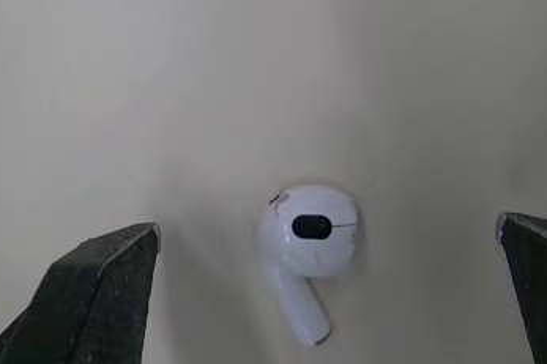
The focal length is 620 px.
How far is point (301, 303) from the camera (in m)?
0.107
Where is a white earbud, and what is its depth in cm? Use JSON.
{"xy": [308, 222], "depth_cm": 10.1}
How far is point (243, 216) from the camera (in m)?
0.106
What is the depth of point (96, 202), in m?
0.107
